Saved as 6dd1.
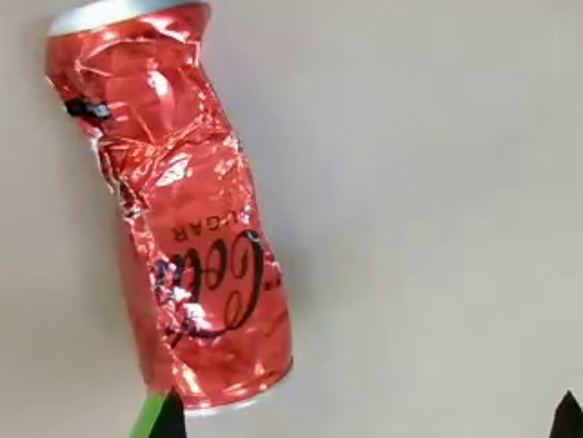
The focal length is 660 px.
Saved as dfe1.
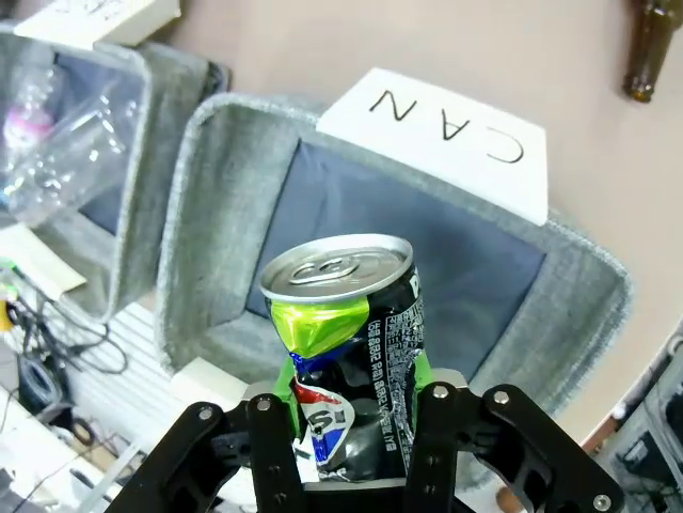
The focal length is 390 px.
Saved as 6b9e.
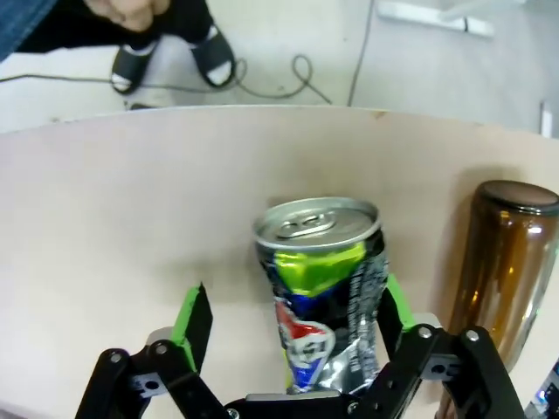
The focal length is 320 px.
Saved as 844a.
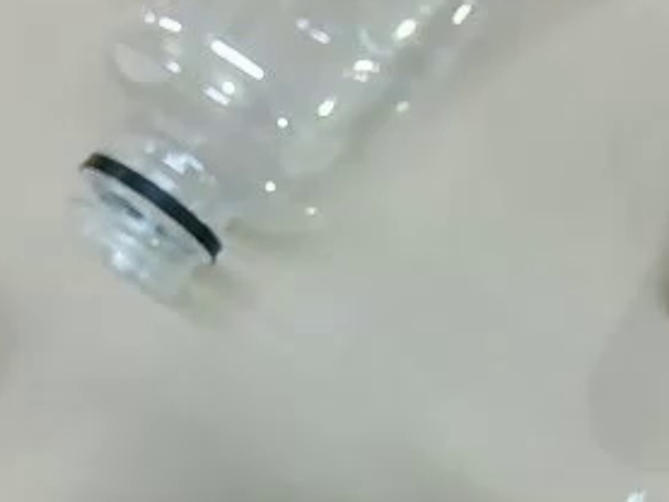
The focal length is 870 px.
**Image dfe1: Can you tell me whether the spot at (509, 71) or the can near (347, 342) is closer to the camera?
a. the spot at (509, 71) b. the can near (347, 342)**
b.

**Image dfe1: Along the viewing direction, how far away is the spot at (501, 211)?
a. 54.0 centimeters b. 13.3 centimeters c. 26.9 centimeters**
c.

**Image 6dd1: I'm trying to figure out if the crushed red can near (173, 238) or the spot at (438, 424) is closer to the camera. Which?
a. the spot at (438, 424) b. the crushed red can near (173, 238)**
b.

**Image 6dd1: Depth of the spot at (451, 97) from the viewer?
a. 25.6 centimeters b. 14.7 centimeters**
a.

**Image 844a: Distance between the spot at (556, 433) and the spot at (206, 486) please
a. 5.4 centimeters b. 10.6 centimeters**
b.

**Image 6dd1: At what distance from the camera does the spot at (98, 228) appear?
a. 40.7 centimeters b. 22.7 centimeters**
b.

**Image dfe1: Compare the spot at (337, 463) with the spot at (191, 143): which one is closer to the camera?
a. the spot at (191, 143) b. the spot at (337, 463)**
b.

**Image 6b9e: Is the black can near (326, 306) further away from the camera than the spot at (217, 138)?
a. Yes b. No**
b.

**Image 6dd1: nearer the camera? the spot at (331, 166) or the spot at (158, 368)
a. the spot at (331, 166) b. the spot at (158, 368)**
b.

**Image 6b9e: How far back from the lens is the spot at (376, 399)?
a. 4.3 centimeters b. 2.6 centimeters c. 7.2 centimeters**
c.

